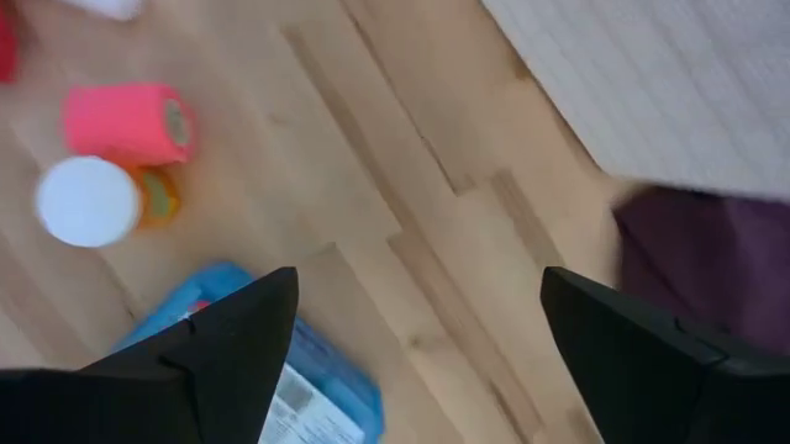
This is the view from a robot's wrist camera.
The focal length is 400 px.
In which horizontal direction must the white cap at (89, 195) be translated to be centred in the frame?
right
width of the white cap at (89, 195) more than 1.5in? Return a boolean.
True
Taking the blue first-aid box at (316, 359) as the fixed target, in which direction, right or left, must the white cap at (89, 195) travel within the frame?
right
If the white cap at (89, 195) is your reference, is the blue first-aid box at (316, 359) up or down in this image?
down
